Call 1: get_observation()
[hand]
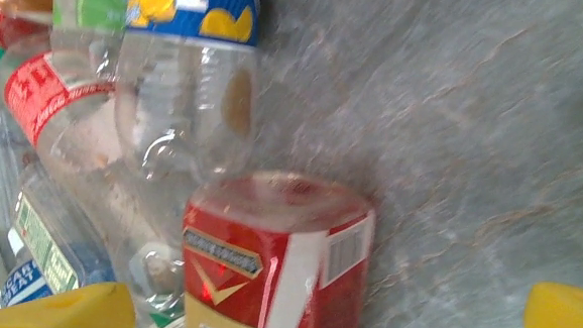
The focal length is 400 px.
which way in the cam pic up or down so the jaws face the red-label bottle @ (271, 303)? Down
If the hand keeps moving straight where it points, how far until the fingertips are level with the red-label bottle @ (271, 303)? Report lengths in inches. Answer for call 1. 1.0 inches
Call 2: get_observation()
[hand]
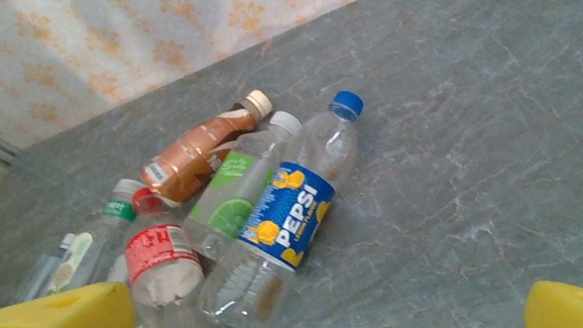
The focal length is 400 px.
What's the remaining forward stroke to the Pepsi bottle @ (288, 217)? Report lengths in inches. 7.7 inches
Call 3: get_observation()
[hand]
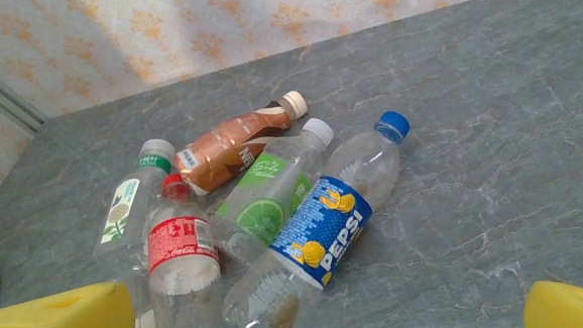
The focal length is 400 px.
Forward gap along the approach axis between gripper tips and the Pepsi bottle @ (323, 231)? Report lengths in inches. 7.3 inches
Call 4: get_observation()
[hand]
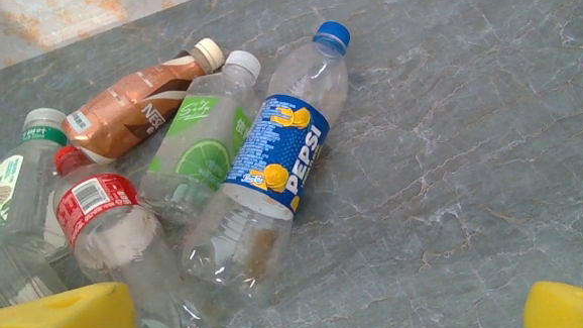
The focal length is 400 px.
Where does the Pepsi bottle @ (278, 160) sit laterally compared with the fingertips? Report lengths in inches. 1.3 inches left
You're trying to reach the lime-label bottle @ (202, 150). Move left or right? Left
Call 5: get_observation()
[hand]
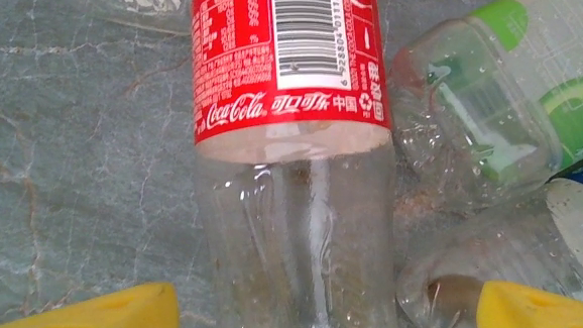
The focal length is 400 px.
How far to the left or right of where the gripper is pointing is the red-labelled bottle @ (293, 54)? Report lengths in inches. 0.3 inches left
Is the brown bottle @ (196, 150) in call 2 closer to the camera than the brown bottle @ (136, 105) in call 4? No
